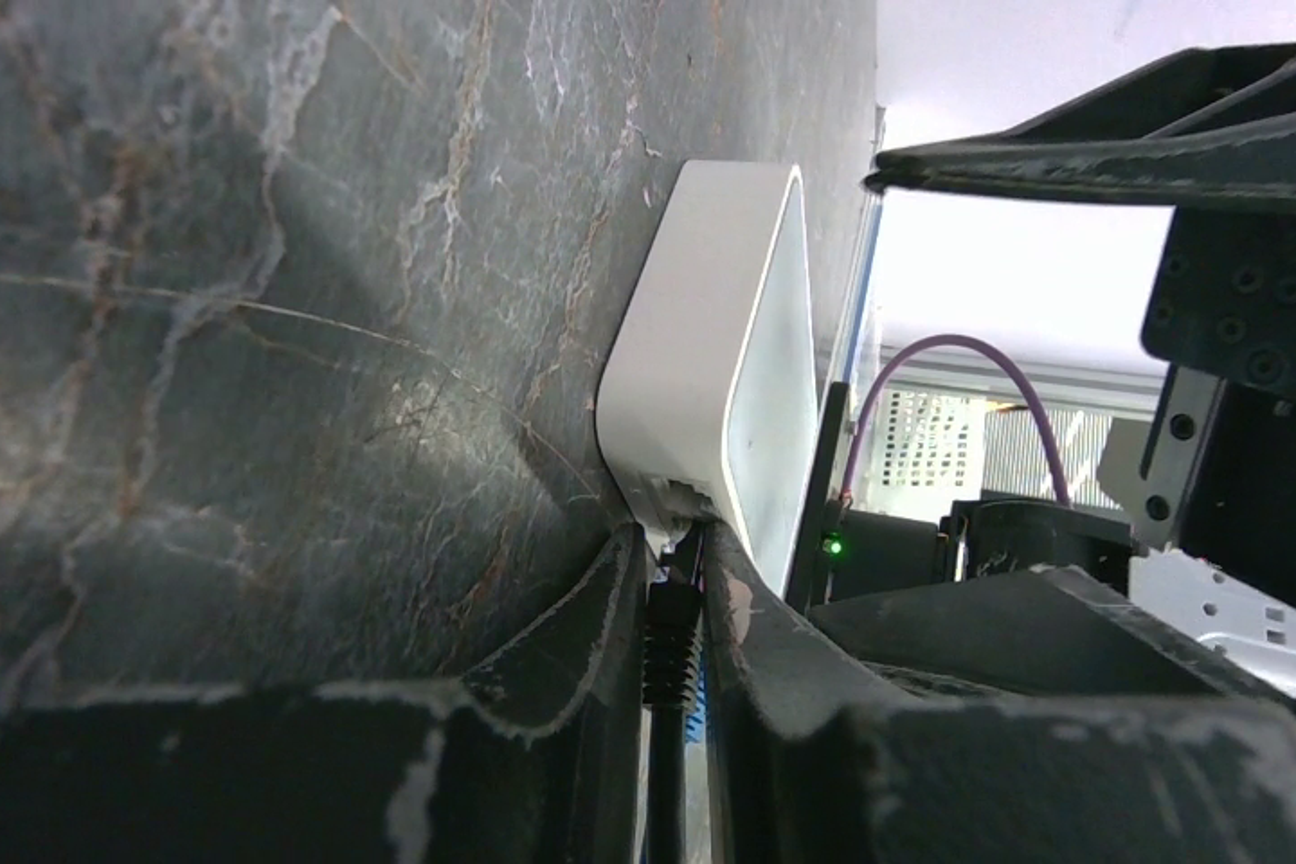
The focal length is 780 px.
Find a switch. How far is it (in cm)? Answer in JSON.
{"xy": [715, 362], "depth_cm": 12.8}
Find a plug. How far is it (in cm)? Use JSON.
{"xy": [670, 630], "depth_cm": 12.7}
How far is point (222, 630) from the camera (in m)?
0.063
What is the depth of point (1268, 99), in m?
0.126
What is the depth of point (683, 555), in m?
0.142
